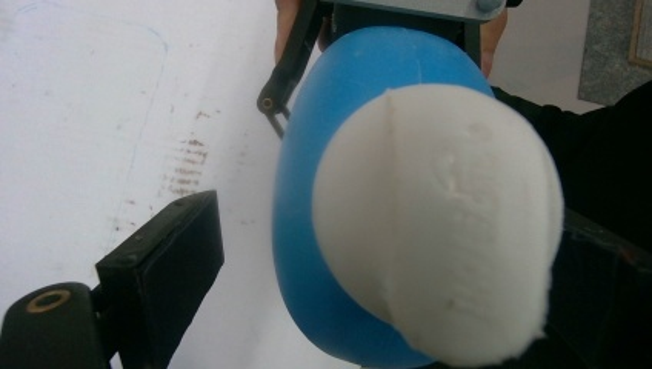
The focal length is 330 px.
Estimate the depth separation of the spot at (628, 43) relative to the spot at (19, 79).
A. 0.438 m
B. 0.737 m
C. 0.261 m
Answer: B
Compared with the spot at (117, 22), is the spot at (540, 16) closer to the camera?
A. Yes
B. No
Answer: B
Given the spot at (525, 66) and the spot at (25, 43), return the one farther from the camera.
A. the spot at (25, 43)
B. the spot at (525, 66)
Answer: B
